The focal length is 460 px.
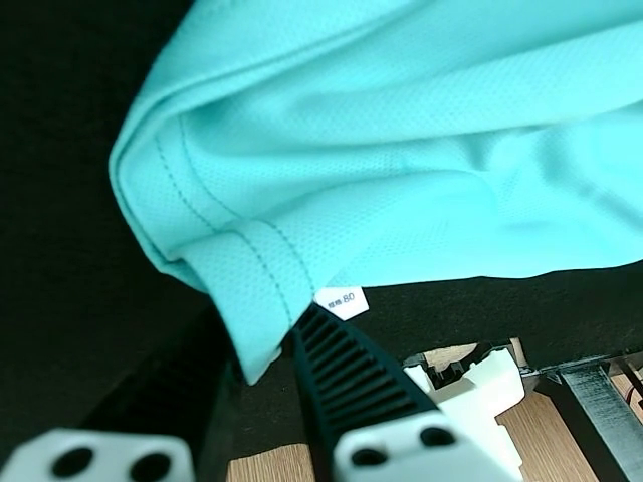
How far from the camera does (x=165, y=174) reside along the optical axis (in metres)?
0.11

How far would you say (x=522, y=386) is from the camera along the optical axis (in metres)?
0.28

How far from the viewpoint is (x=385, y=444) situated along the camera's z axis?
76 millimetres

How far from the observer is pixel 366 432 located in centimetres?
7.9

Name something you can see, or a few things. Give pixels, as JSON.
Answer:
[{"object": "white label", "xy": [342, 299]}]

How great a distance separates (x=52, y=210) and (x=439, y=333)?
17.0 centimetres

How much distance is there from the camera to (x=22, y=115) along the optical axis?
110mm

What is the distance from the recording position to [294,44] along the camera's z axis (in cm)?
9.8

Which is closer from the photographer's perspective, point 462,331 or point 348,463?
point 348,463

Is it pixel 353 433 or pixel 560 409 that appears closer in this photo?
pixel 353 433

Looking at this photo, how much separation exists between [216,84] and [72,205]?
2.39 inches

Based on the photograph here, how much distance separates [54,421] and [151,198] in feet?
0.48

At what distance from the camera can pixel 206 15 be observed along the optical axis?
0.10 meters

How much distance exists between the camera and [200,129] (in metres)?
0.11

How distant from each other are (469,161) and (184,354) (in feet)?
0.31

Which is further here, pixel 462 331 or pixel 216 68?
pixel 462 331

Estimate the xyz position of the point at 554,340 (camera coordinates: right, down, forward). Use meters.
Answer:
(0.131, 0.057, 0.247)

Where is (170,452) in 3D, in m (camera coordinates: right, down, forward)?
(-0.022, 0.034, 0.072)
